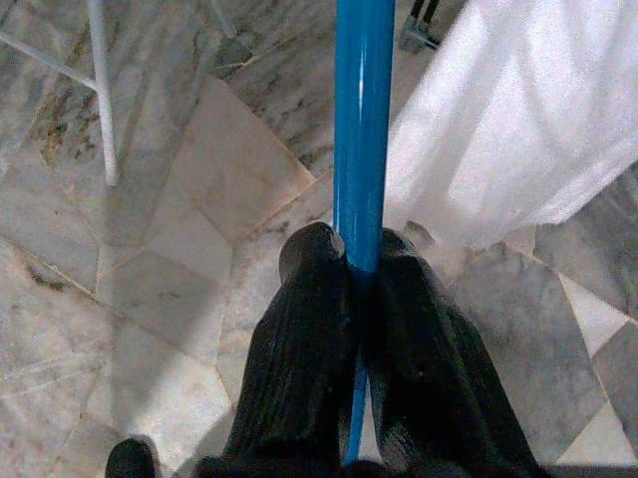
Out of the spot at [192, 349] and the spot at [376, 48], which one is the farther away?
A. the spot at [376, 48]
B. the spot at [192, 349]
B. the spot at [192, 349]
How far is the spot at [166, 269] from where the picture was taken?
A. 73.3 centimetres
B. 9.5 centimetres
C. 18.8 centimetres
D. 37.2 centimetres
A. 73.3 centimetres
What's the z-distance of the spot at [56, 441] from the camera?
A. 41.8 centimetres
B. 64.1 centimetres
B. 64.1 centimetres
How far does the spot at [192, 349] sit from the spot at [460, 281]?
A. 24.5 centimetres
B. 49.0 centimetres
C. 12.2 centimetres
B. 49.0 centimetres
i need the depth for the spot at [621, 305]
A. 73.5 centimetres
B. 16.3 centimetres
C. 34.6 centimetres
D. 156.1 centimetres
A. 73.5 centimetres
